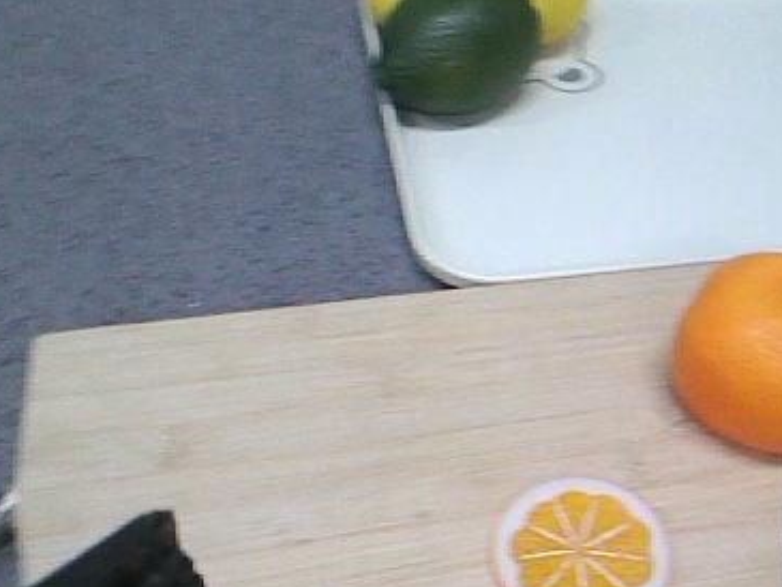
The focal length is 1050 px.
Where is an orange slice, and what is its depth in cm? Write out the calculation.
Pixel: (583, 549)
Edges: (495, 557), (669, 557)
Span in pixels = 669 - 495 = 174 px
True span ≈ 5.6 cm
Distance from the camera = focal length · true span / span in pixels = 1050 · 5.6 / 174 = 33.8 cm
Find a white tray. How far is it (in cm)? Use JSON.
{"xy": [729, 110], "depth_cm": 55.1}
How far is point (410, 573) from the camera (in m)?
0.327
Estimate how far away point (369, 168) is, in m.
0.491
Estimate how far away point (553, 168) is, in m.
0.501
